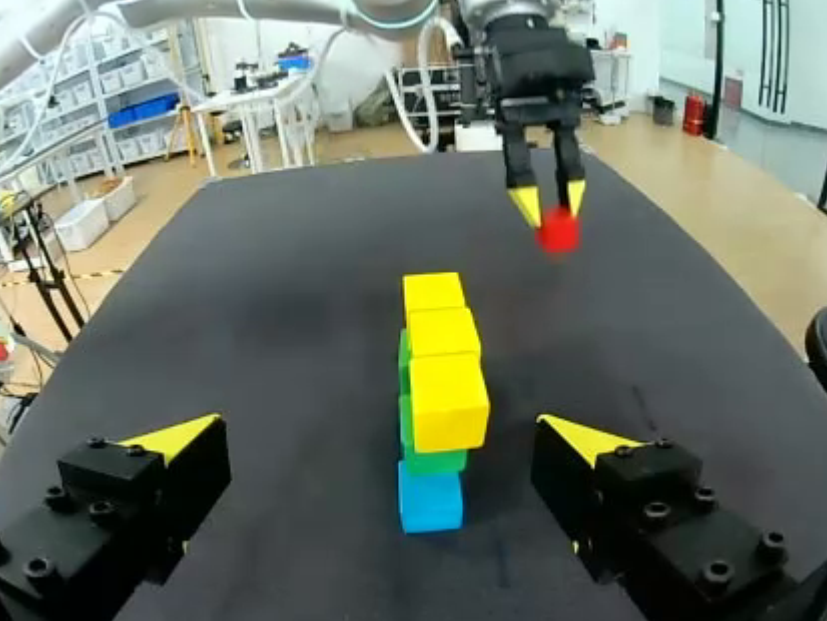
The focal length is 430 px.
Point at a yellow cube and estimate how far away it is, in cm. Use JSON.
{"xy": [447, 383], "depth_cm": 16.6}
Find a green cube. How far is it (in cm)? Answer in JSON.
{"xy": [419, 463], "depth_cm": 18.6}
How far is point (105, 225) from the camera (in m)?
2.521
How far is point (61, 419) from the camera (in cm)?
25.5
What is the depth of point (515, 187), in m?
0.354
